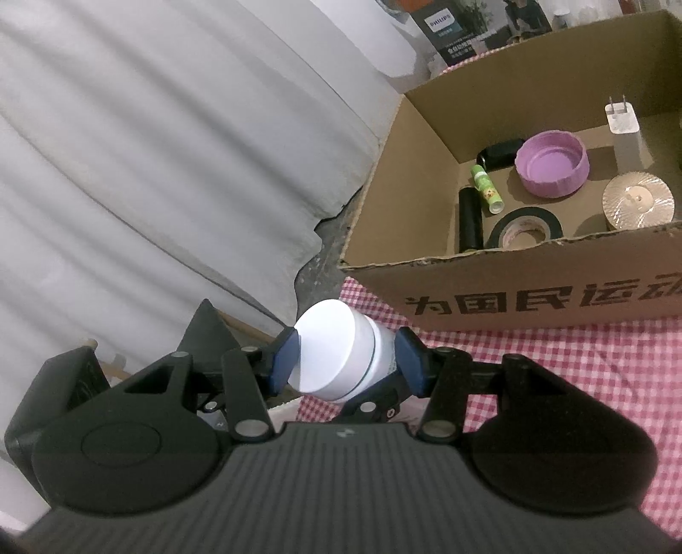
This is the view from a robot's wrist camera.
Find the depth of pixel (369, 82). approximately 1333 mm
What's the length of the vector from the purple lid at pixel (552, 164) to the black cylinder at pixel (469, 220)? approximately 104 mm
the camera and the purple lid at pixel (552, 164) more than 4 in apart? yep
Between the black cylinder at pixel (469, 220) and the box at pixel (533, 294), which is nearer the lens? the box
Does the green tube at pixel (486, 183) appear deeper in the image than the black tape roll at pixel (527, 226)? yep
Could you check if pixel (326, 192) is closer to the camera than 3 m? yep
